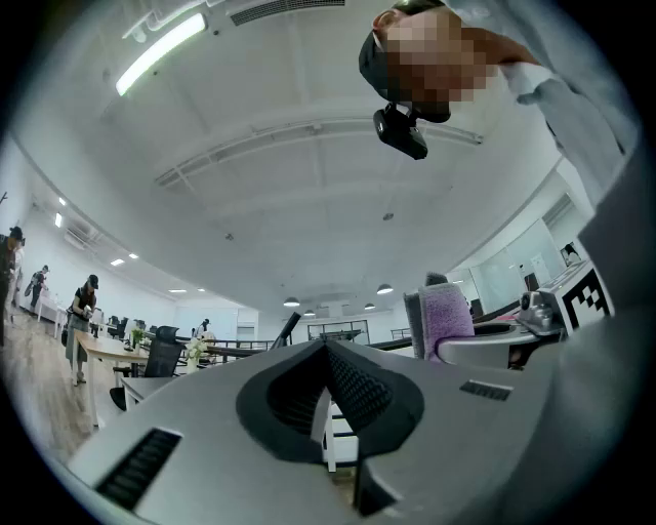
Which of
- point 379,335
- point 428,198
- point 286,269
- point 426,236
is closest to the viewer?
point 428,198

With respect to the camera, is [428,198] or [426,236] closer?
[428,198]

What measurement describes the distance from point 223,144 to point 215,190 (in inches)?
45.58

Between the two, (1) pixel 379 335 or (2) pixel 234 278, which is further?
(1) pixel 379 335

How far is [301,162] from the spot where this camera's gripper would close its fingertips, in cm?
277.6

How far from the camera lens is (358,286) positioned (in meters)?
6.943

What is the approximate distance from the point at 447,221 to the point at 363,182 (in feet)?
7.259

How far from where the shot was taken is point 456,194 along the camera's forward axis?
260.9cm

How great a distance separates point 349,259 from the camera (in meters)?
5.010

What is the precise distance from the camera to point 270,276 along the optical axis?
18.151ft

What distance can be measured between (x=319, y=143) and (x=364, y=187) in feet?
3.914

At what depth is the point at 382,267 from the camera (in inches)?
219.66

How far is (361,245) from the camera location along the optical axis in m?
4.414

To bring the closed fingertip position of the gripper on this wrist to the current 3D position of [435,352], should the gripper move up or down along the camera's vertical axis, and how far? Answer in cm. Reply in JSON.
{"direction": "down", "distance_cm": 4.8}

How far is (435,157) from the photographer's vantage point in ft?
7.017

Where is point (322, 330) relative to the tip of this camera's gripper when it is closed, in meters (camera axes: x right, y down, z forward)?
(-0.376, 3.676, 7.975)

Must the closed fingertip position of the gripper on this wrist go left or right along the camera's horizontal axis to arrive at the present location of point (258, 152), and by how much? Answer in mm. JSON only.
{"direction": "left", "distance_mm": 1092}

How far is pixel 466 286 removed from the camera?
13.572ft

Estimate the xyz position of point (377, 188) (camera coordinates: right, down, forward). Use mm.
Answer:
(954, -1467, 2799)

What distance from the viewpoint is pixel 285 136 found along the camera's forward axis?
171.8cm

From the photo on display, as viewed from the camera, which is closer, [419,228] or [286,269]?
[419,228]

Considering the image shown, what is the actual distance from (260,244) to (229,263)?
3.473ft

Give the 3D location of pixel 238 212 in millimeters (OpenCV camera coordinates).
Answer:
(-1959, -1082, 2988)

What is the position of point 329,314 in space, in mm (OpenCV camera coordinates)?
(22, 2459, 7167)

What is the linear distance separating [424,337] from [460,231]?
3833 millimetres

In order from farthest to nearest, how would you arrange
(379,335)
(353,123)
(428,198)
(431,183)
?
(379,335) → (428,198) → (431,183) → (353,123)

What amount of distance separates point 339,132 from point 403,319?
307.23 inches
